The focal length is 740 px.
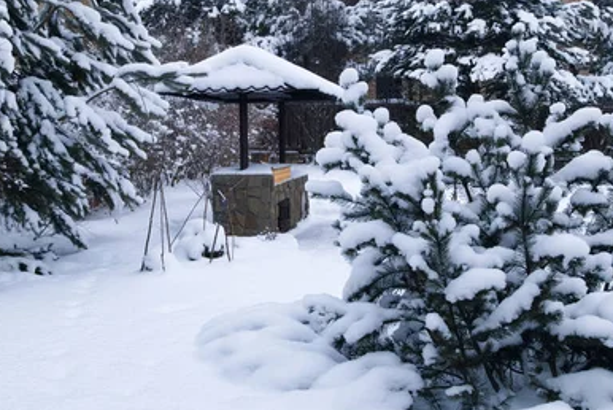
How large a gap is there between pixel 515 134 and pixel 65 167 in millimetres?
4467

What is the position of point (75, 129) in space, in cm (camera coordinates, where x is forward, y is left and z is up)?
(675, 215, 70)

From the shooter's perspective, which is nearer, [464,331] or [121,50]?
[464,331]

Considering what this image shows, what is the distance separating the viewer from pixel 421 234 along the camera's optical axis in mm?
2957

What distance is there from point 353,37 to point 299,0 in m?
2.22

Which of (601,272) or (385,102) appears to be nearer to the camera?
(601,272)

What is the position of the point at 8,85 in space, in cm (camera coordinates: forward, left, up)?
(638, 265, 106)

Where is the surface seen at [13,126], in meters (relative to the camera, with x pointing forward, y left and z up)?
(6.42, 2.61, 0.70)

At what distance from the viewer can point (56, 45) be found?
636cm

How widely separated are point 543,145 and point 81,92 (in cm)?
514

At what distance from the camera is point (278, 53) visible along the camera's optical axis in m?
24.3

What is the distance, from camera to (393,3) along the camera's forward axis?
1711 centimetres

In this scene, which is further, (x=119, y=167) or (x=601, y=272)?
(x=119, y=167)

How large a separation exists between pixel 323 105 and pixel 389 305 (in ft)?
49.6

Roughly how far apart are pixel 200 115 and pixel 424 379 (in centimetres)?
1064

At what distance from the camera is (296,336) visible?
389cm

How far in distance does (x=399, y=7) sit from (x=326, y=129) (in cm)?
337

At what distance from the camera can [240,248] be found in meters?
7.52

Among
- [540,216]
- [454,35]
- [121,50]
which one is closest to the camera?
[540,216]

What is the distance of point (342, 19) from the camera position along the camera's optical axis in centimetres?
2412

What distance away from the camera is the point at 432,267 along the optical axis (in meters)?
2.97

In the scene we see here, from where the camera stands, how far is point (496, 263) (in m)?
3.02

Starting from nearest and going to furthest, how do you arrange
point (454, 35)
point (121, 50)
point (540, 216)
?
point (540, 216) < point (121, 50) < point (454, 35)
